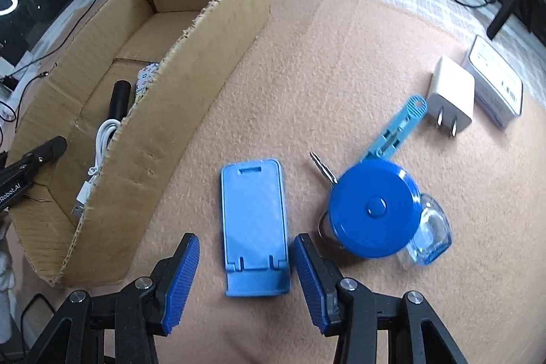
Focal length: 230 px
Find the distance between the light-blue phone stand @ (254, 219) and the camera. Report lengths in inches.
5.1 in
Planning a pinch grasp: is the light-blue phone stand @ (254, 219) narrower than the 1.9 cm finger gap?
Nope
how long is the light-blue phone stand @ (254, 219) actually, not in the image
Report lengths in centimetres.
7.9 cm
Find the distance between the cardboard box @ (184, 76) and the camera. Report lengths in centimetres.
11.1 cm
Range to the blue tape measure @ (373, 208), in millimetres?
99 mm
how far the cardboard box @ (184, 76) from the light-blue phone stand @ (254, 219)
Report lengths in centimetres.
8.7 cm
